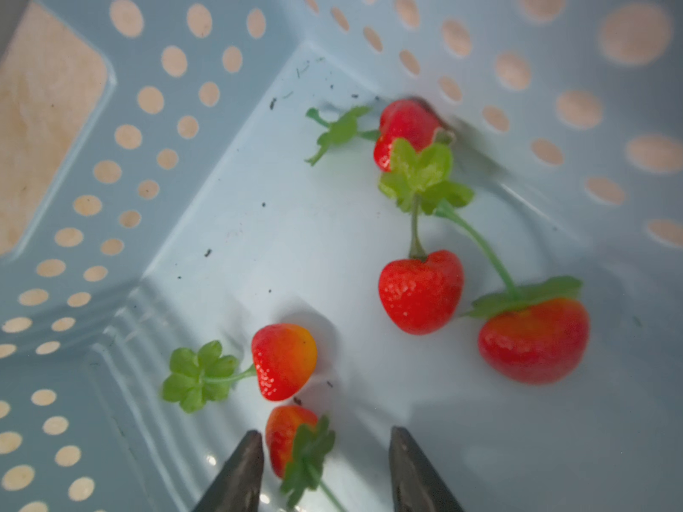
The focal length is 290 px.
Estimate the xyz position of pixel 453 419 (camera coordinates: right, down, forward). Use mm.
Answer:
(36, 49, 93)

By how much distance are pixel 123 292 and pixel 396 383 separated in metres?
0.14

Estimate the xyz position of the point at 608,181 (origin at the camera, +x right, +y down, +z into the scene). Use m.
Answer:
(0.060, -0.015, 0.068)

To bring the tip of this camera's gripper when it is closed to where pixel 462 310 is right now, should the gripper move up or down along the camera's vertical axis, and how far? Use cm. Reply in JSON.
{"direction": "up", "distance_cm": 3.7}

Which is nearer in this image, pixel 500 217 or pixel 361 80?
pixel 500 217

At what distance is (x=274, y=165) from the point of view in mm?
130

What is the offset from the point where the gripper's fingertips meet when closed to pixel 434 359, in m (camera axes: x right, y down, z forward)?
(0.035, -0.021, 0.003)

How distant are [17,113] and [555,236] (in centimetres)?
35.1

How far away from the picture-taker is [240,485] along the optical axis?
6.7 centimetres

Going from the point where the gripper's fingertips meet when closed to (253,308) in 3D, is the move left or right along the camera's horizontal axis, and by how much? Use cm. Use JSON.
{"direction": "left", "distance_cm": 3.5}

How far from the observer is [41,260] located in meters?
0.11

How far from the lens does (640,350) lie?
0.266 ft

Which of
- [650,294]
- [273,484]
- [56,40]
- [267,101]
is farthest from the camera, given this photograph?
[56,40]

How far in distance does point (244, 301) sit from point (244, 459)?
63 millimetres

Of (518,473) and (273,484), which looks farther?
(273,484)

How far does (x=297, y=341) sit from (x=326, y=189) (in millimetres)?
58

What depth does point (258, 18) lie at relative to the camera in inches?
4.57

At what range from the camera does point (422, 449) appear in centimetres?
9.4

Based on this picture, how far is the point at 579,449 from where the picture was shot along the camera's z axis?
0.269 feet

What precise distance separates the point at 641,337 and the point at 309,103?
134mm

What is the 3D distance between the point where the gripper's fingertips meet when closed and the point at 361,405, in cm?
1.4

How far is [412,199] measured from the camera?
90 mm

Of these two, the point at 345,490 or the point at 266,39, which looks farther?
the point at 266,39

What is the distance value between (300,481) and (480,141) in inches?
4.63

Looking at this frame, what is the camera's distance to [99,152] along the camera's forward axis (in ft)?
0.34

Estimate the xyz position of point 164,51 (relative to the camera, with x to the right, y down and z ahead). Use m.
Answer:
(-0.064, -0.069, 0.102)

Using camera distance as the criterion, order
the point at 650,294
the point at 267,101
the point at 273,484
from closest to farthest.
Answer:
the point at 650,294 → the point at 273,484 → the point at 267,101
